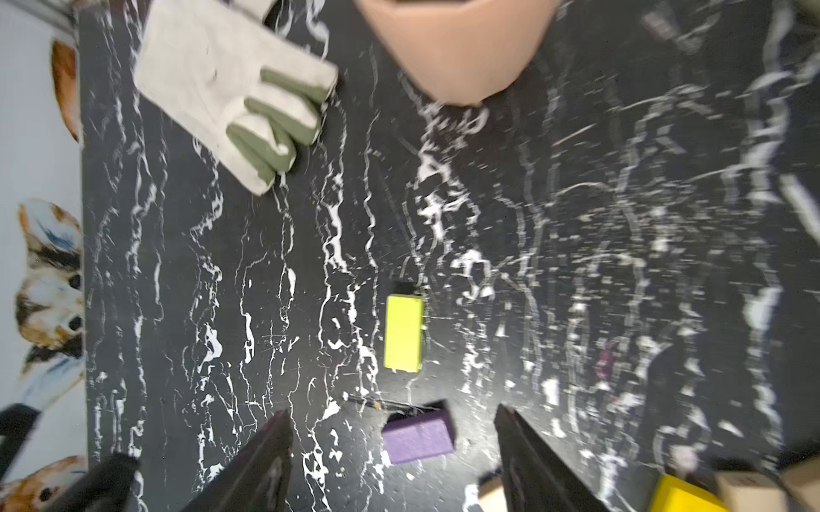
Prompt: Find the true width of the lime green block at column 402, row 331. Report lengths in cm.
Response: 3.1 cm

